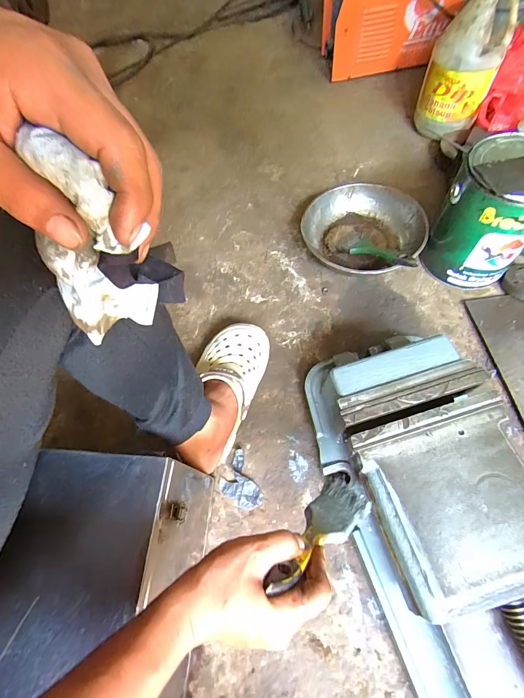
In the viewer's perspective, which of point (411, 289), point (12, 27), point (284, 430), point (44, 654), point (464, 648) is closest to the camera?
point (12, 27)

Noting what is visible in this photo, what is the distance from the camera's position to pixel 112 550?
330 mm

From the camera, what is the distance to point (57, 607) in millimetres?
308

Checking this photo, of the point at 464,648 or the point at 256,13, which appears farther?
the point at 256,13

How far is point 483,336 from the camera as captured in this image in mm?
625

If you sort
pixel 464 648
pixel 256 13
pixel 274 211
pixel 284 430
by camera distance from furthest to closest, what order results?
pixel 256 13 > pixel 274 211 > pixel 284 430 > pixel 464 648

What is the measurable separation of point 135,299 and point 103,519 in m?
0.262

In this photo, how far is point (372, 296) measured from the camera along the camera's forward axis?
68.4cm

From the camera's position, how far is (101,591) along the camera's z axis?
31.4 centimetres

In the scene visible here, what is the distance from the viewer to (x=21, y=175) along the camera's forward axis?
0.133 m

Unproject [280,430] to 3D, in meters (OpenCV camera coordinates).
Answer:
(0.032, 0.142, 0.584)

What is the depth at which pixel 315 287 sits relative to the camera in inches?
27.71

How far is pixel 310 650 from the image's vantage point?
45.0 centimetres

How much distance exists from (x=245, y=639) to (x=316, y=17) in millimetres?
1453

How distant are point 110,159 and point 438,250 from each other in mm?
689

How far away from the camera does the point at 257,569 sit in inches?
10.13

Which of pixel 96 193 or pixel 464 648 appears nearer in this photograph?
pixel 96 193

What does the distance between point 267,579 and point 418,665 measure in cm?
33.1

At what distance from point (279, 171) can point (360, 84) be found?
1.556ft

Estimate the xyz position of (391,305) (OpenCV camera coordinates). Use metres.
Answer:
(0.259, -0.088, 0.670)

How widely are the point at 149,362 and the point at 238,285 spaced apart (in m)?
0.452

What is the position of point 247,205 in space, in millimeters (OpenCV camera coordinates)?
(-39, -374, 871)

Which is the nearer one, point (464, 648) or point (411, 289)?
point (464, 648)
